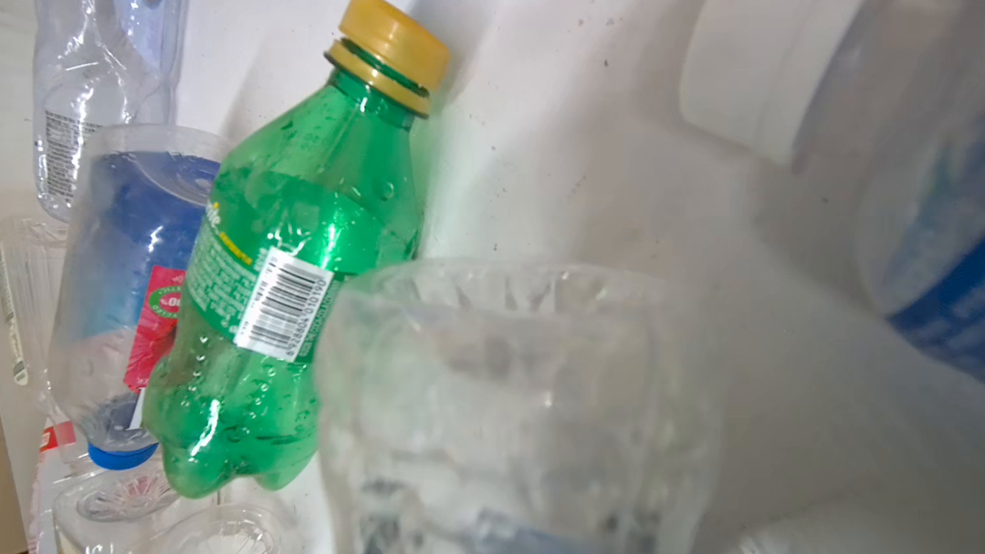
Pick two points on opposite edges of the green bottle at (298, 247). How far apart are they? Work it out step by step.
True size ≈ 16.7 cm
Edge pixels: (176, 489), (414, 21)
Size in the image = √((414 − 176)² + (489 − 21)²) = 525 px
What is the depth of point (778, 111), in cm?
6.7
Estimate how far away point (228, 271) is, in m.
0.128
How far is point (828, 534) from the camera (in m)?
0.103
